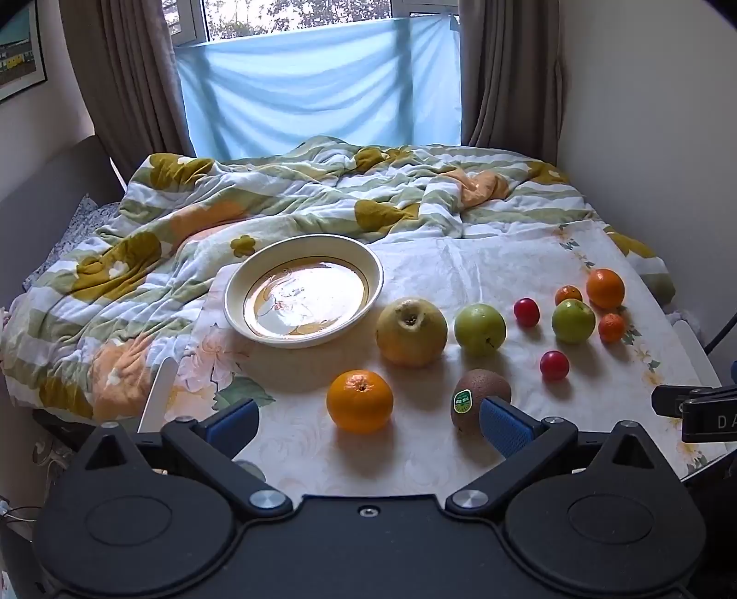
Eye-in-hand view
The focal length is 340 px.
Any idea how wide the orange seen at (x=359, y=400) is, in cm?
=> Width-wise, the orange seen at (x=359, y=400) comes in at 5.6 cm.
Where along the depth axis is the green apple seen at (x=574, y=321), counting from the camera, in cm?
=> From where the picture was taken, the green apple seen at (x=574, y=321) is about 31.9 cm away.
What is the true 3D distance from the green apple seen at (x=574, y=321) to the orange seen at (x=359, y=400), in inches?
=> In the real scene, the green apple seen at (x=574, y=321) and the orange seen at (x=359, y=400) are separated by 9.4 in, point to point.
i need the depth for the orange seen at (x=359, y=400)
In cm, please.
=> The depth of the orange seen at (x=359, y=400) is 27.3 cm.
